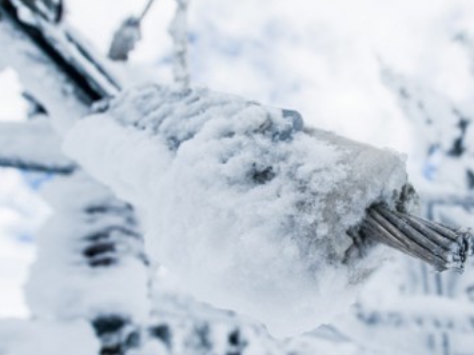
What is the direct line distance between the surface at (211, 151) and the ice-encrusted cable at (419, 238)? (in meters)
Between the surface at (211, 151) and the ice-encrusted cable at (419, 238), the distance is 0.147 metres.
In this picture, how far from the camera is the ice-encrusted cable at (419, 238)? (in meters)
Seen from the camera, the ice-encrusted cable at (419, 238) lies at a depth of 0.311 metres.
Give the depth of the surface at (207, 142) relative to the camera. (in meters)
The scene depth at the surface at (207, 142) is 0.392 metres.
